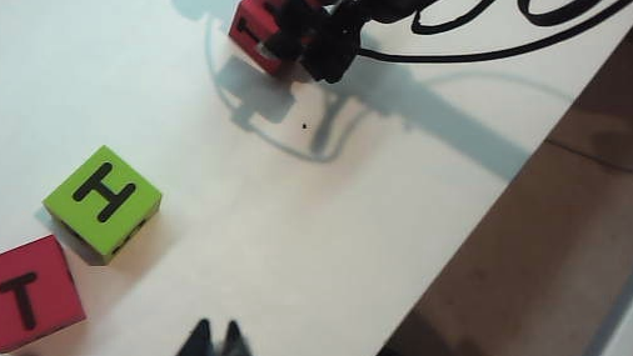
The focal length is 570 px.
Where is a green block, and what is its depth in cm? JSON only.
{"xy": [101, 201], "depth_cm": 35.4}
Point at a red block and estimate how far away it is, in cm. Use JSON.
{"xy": [25, 292], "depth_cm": 32.5}
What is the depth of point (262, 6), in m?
0.423
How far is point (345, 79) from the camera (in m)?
0.485
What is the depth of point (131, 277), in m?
0.388
